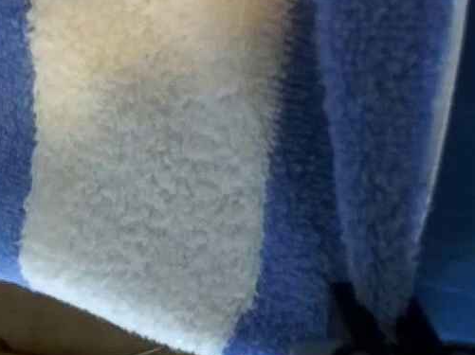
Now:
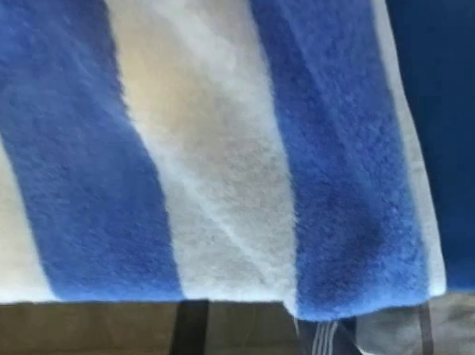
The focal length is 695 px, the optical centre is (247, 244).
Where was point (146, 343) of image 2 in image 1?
hidden
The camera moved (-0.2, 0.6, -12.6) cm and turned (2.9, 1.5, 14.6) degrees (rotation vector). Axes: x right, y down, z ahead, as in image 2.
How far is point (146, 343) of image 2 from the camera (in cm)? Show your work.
In image 1: hidden, so can't triangulate
Estimated depth ≈ 161.4 cm
